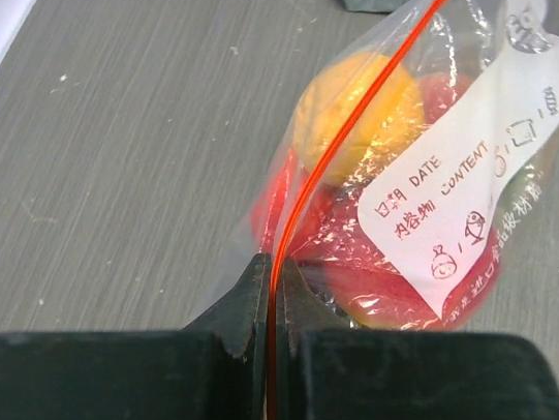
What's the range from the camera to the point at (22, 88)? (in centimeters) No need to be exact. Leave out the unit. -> 48
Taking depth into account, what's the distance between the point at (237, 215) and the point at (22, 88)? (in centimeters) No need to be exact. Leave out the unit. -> 33
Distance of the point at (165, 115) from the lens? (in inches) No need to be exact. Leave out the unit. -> 17
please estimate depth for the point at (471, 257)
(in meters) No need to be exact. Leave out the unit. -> 0.15
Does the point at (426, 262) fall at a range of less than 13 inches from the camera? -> Yes.
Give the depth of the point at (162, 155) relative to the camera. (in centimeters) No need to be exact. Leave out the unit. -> 41
